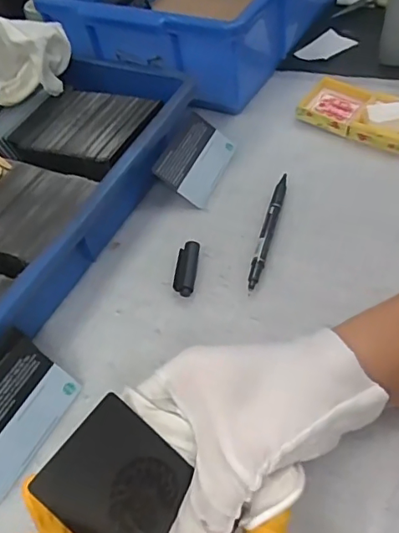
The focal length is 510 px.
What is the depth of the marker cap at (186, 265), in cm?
38.3
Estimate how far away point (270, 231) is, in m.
0.399
